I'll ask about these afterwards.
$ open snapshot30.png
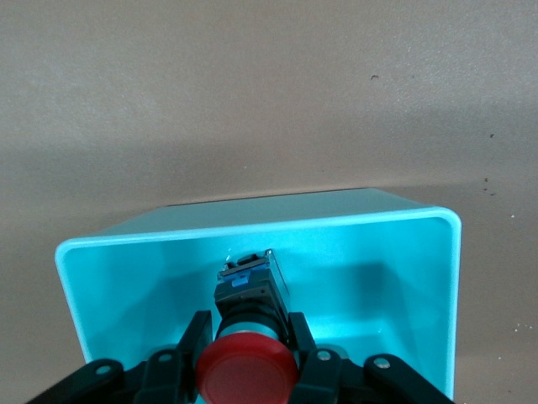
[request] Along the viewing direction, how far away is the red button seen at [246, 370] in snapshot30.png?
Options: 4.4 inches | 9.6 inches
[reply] 4.4 inches
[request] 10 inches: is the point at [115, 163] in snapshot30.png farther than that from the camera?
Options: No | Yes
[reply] No
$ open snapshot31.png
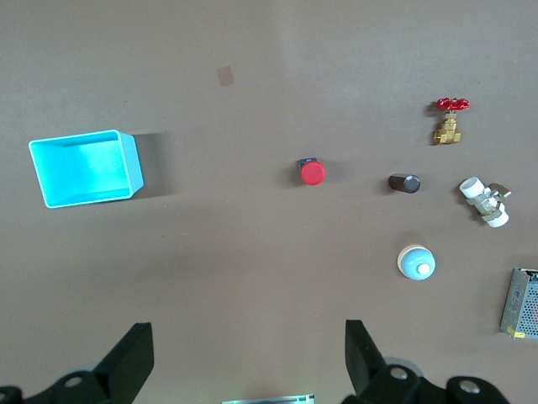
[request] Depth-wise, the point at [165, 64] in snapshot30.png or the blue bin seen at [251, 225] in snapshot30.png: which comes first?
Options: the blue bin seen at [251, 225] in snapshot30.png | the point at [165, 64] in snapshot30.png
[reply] the blue bin seen at [251, 225] in snapshot30.png
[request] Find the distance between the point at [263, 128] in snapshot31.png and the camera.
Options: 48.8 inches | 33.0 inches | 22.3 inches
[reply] 22.3 inches
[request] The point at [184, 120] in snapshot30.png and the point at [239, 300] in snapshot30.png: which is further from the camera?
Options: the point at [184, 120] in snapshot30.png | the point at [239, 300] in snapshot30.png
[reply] the point at [184, 120] in snapshot30.png
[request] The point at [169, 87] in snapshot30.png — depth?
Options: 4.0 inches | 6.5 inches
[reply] 6.5 inches
